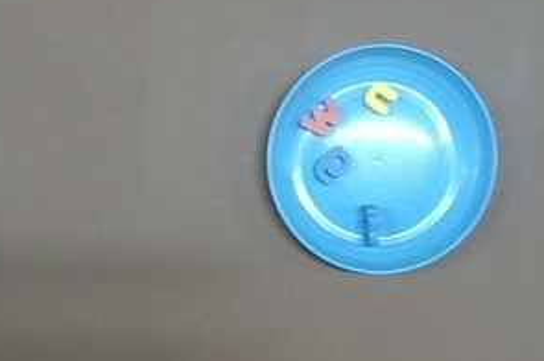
<question>In the real world, how wide is the blue plate? Tell me briefly.</question>
<answer>Maybe 197 millimetres.</answer>
<question>What's the 3D distance the red w-shaped letter located at (323,118) to the blue plate located at (380,139)? Tell me briefly.</question>
<answer>Approximately 54 millimetres.</answer>
<question>distance camera the blue plate
Tell me briefly.</question>
<answer>Estimated at 631 millimetres.</answer>
